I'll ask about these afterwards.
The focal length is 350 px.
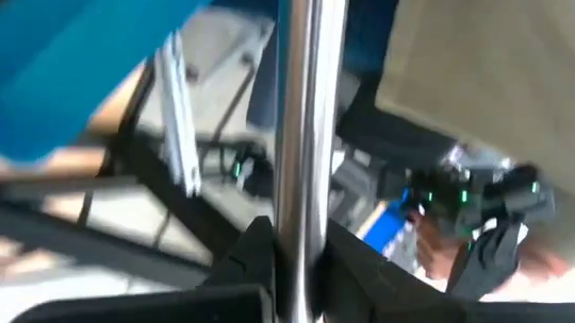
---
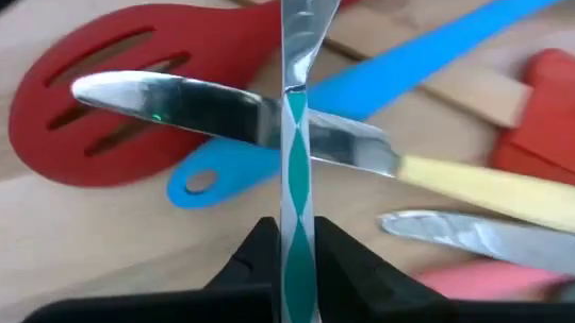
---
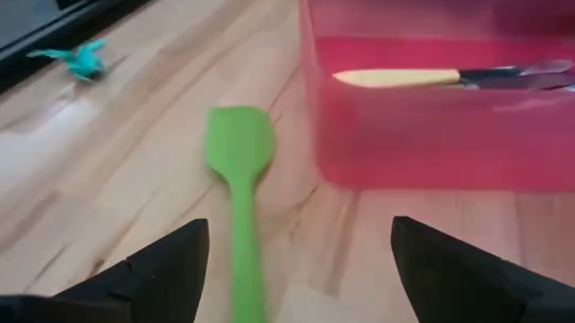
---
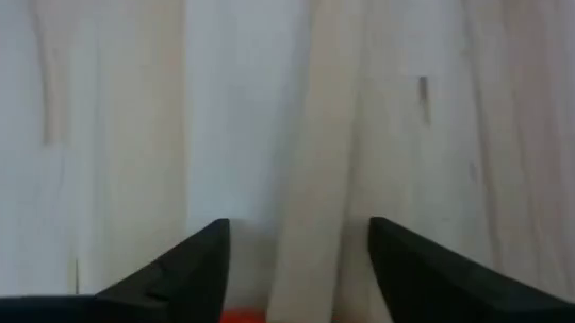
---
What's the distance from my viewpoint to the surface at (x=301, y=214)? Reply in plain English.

The depth is 0.099 m.

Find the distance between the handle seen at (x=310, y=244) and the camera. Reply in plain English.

Somewhere near 0.098 m.

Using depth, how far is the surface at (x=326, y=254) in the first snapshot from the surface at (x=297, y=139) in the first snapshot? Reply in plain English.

Roughly 0.030 m.

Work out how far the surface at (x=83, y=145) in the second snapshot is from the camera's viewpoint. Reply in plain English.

Around 0.108 m.

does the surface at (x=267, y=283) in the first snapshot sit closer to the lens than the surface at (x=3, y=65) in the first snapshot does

yes

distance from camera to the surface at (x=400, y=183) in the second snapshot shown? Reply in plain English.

Around 0.152 m.

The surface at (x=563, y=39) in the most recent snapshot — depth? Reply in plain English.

It's about 0.097 m away.

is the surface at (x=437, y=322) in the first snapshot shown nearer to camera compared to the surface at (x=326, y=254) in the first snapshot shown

yes

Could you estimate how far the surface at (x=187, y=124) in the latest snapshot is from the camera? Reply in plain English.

About 0.102 m from the camera.

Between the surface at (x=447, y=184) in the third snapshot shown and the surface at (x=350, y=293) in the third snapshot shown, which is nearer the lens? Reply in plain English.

It's the surface at (x=350, y=293) in the third snapshot shown.

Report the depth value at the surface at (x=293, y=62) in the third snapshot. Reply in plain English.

Looks like 0.273 m.

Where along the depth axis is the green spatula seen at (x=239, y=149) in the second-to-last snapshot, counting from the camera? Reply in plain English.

The camera is 0.197 m from the green spatula seen at (x=239, y=149) in the second-to-last snapshot.

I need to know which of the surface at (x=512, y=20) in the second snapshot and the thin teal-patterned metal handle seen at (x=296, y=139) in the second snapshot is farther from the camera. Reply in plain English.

The surface at (x=512, y=20) in the second snapshot is farther.

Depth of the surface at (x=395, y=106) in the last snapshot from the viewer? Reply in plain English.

I'd say 0.098 m.

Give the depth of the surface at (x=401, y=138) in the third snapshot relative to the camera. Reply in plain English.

It's about 0.167 m away.

